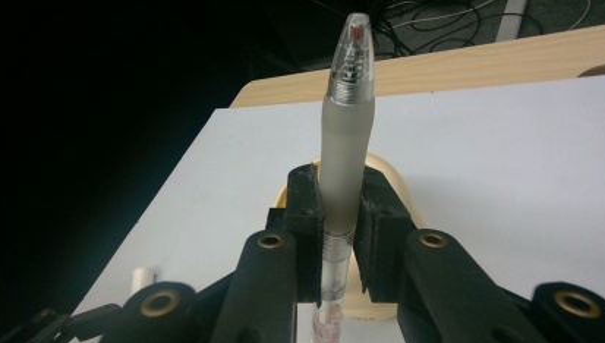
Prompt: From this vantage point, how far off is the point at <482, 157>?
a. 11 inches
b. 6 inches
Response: a

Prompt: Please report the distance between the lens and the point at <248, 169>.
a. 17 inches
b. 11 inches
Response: a

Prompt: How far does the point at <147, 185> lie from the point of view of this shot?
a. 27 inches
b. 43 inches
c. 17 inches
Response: b

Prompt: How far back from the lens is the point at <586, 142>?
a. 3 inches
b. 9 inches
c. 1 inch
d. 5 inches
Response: b

